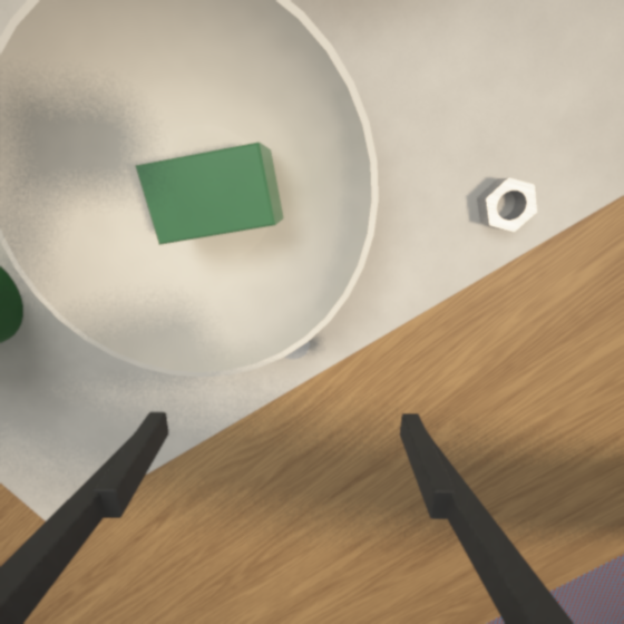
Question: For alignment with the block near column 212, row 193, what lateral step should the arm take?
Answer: left: 3.5 centimeters

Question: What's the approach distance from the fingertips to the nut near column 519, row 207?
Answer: 7.6 centimeters

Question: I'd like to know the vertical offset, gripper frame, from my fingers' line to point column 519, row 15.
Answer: up: 18.3 centimeters

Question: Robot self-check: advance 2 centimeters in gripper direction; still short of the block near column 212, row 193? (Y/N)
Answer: Y

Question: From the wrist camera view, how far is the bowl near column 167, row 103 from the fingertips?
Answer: 17.9 centimeters

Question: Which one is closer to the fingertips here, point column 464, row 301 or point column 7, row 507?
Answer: point column 464, row 301

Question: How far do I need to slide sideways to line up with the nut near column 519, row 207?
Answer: right: 13.1 centimeters

